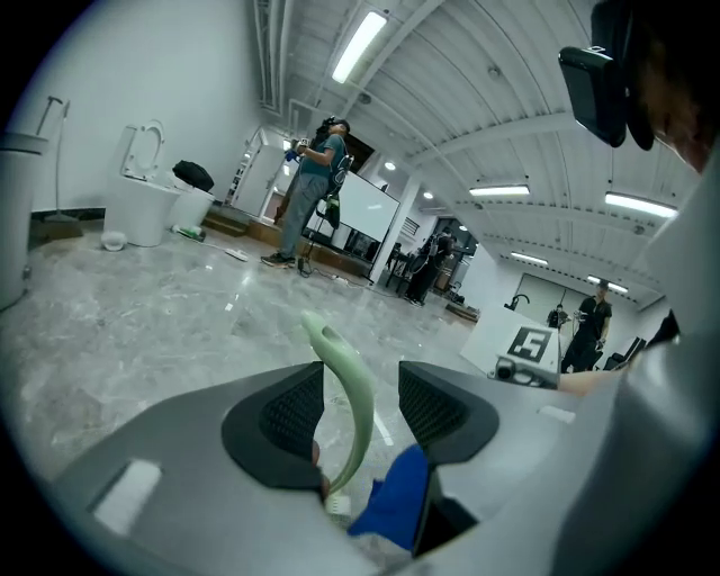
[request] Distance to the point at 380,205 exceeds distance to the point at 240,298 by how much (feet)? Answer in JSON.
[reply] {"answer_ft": 7.5}
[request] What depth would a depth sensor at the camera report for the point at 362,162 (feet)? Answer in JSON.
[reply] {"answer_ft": 12.7}
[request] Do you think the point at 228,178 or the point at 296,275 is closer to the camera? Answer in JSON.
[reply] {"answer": "point at 296,275"}
